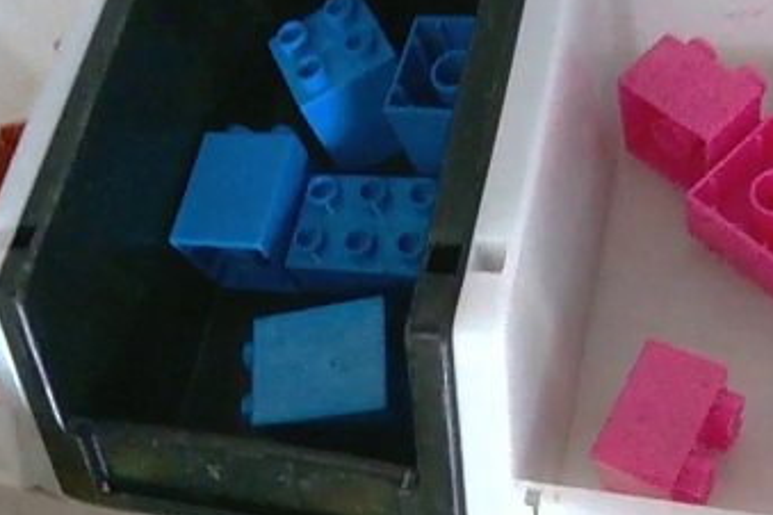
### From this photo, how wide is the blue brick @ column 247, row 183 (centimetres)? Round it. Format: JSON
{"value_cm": 3}

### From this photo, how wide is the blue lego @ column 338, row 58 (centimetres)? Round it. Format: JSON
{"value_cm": 3}

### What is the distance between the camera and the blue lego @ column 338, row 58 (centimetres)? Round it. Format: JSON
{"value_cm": 26}

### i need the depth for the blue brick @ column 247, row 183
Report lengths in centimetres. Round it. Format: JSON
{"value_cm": 26}

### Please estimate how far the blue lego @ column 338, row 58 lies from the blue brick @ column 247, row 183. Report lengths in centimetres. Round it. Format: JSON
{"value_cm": 5}

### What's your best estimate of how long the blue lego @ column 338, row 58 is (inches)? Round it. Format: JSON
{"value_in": 2}

